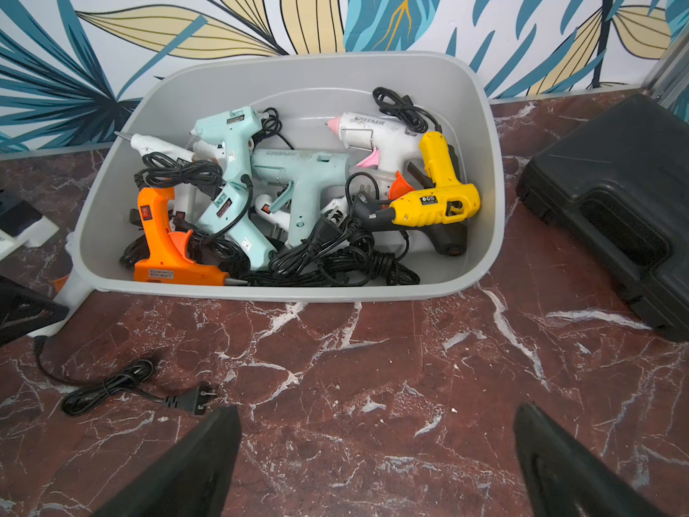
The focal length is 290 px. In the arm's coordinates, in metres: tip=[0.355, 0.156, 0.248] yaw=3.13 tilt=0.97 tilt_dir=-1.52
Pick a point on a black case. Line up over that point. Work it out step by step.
Black case: pixel (681, 216)
Going straight down, the gripper lands at: (394, 424)
Offset right in the image ≈ 0.298 m
Offset up in the image ≈ 0.175 m
Image right, in the arm's axes = (cos(yaw), sin(yaw)) = (cos(3.13), sin(3.13)) = (-1.000, 0.012)
Image up, in the arm's axes = (-sin(yaw), cos(yaw)) = (-0.012, -1.000)
Move = offset right × image right + offset up × image up = 0.298 × (-1.000, 0.012) + 0.175 × (-0.012, -1.000) = (-0.300, -0.171) m
Target = tip + move = (0.355, 0.156) + (-0.300, -0.171) = (0.055, -0.015) m
Distance to move = √((-0.300)² + (-0.171)²) = 0.345 m
Lined up before the move (within 0.02 m)? 0.345 ≥ 0.02, so no
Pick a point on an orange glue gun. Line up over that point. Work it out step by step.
Orange glue gun: pixel (167, 266)
Going straight down, the gripper lands at: (394, 424)
Offset right in the image ≈ -0.252 m
Offset up in the image ≈ 0.144 m
Image right, in the arm's axes = (cos(yaw), sin(yaw)) = (cos(3.13), sin(3.13)) = (-1.000, 0.012)
Image up, in the arm's axes = (-sin(yaw), cos(yaw)) = (-0.012, -1.000)
Move = offset right × image right + offset up × image up = -0.252 × (-1.000, 0.012) + 0.144 × (-0.012, -1.000) = (0.250, -0.147) m
Target = tip + move = (0.355, 0.156) + (0.250, -0.147) = (0.605, 0.009) m
Distance to move = √(0.250² + (-0.147)²) = 0.290 m
Lined up before the move (within 0.02 m)? 0.290 ≥ 0.02, so no
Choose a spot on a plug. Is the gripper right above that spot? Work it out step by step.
Plug: pixel (193, 401)
Going straight down, the gripper lands at: (394, 424)
Offset right in the image ≈ -0.217 m
Offset up in the image ≈ 0.018 m
Image right, in the arm's axes = (cos(yaw), sin(yaw)) = (cos(3.13), sin(3.13)) = (-1.000, 0.012)
Image up, in the arm's axes = (-sin(yaw), cos(yaw)) = (-0.012, -1.000)
Move = offset right × image right + offset up × image up = -0.217 × (-1.000, 0.012) + 0.018 × (-0.012, -1.000) = (0.217, -0.021) m
Target = tip + move = (0.355, 0.156) + (0.217, -0.021) = (0.572, 0.135) m
Distance to move = √(0.217² + (-0.021)²) = 0.218 m
Lined up (within 0.02 m)? 0.218 ≥ 0.02, so no
